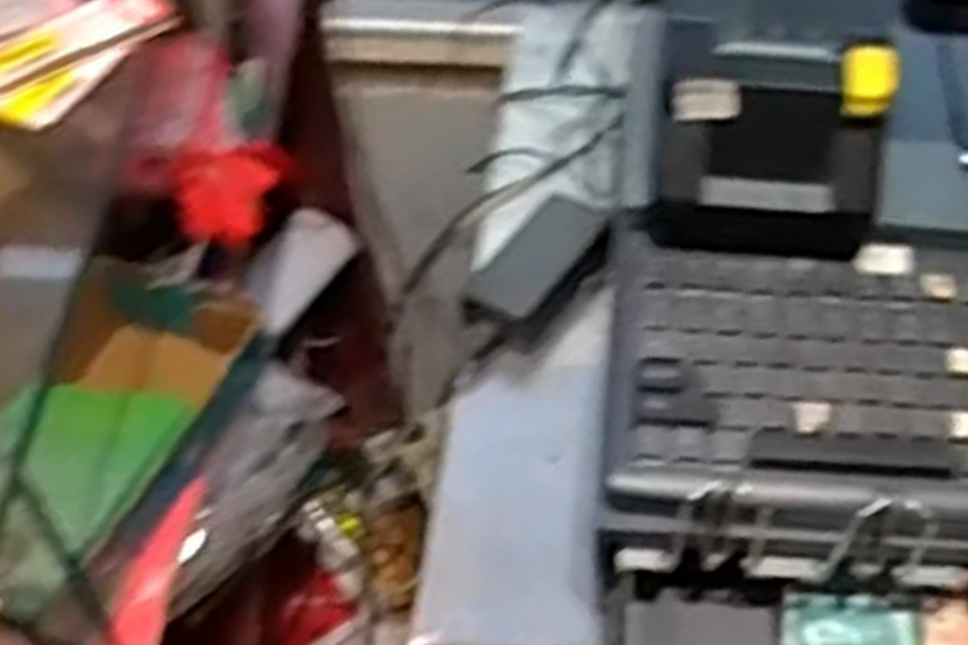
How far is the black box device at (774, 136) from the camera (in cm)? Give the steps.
Edge pixels: (653, 153), (883, 153)
Physical span ≈ 12.4 cm
Apparent span = 883 − 653 = 230 px
Focal length ≈ 1260 px
Distance from the camera = focal length × physical span ÷ apparent span = 1260 × 12.4 ÷ 230 = 67.9 cm
